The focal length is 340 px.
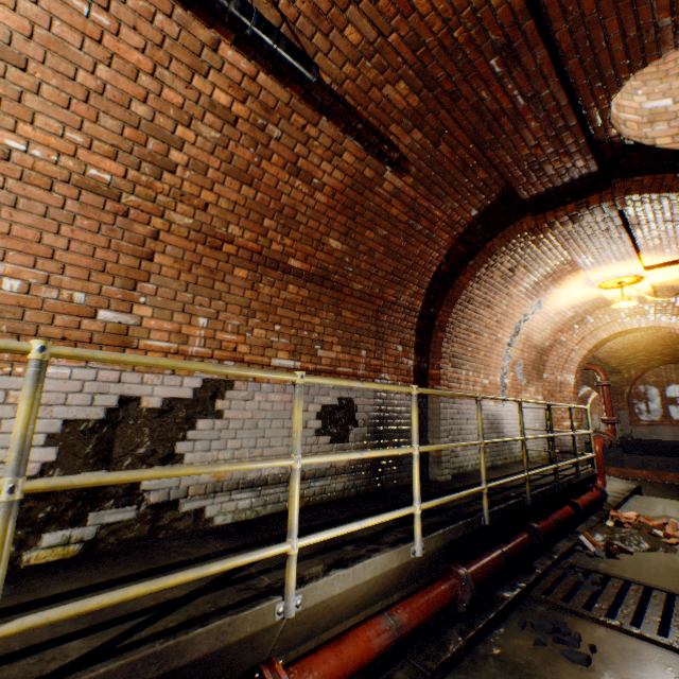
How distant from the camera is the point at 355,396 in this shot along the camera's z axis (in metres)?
4.45

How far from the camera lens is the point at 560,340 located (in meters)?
9.43

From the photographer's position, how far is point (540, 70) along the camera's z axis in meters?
2.76

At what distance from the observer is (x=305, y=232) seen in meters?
3.69

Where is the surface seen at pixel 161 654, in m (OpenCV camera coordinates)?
(-0.77, 1.36, 1.46)

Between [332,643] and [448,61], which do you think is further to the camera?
[448,61]

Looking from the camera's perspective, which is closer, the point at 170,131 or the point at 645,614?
the point at 170,131

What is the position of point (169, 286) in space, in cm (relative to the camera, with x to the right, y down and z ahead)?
(-148, -46, 296)

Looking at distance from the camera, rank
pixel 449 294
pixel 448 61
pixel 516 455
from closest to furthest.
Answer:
pixel 448 61, pixel 449 294, pixel 516 455

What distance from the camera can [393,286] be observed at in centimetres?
482

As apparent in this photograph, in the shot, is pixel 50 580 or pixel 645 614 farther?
pixel 645 614

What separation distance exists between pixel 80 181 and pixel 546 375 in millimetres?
10682

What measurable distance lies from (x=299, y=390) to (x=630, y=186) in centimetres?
472

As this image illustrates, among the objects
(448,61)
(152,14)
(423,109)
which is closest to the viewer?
(152,14)

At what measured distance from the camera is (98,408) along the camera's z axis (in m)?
2.53

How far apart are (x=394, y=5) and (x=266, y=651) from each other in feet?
13.7

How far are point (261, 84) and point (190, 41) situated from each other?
538 millimetres

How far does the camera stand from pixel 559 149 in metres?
3.56

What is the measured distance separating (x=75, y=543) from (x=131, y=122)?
3021mm

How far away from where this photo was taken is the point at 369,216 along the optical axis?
4.02 m

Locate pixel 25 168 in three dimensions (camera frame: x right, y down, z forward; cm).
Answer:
(-211, -115, 228)

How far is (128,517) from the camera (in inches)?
102

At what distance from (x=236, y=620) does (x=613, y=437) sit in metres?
10.2
